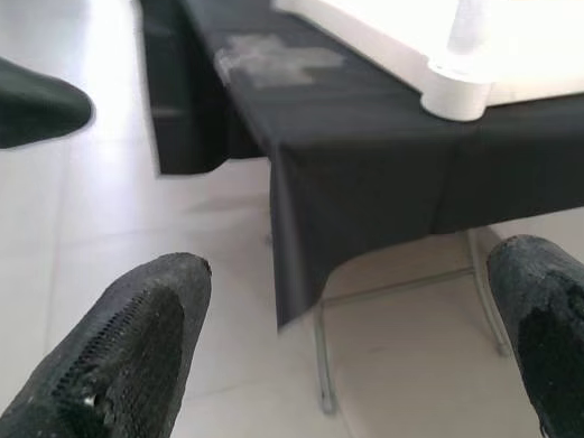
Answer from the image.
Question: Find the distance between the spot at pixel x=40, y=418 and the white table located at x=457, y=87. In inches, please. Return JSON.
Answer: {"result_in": 15.1}

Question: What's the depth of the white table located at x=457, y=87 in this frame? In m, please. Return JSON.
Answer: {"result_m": 0.375}

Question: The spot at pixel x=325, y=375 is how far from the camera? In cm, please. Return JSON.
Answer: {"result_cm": 95.3}

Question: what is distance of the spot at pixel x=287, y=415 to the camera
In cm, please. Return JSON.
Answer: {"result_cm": 89.4}

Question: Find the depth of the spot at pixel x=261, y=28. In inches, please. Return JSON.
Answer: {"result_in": 22.5}

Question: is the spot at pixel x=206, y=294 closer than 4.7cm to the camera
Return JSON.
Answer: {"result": false}

